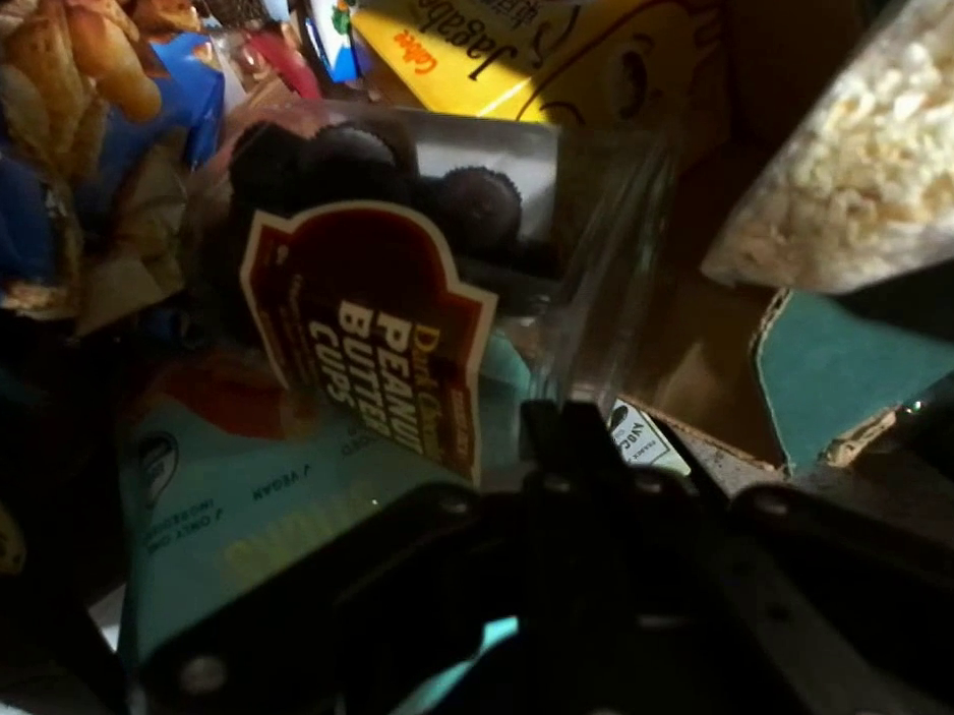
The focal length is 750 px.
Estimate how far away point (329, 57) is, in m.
0.337
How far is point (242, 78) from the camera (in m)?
0.341
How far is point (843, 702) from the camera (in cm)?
7.2
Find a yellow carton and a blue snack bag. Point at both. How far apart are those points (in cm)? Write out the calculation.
Yellow carton: pixel (606, 62), depth ≈ 28.4 cm
Blue snack bag: pixel (37, 130), depth ≈ 26.2 cm
Gap across the image ≈ 20.8 cm
Depth gap = 28.4 - 26.2 = 2.2 cm
Straight-line distance = √(gap across the image² + depth gap²) = √(20.8² + 2.2²) = 20.9 cm
